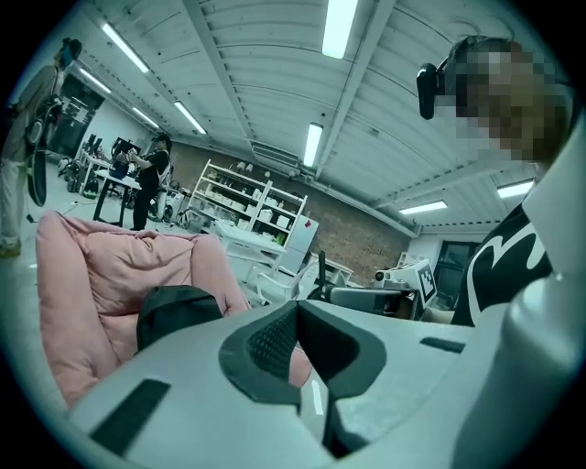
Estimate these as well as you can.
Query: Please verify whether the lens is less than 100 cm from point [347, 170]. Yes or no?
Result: no
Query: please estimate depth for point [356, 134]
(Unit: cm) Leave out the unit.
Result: 191.8
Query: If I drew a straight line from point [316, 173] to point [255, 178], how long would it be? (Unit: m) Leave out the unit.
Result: 1.661
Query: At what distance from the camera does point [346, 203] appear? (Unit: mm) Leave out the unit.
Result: 4001
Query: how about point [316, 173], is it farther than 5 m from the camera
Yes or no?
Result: no
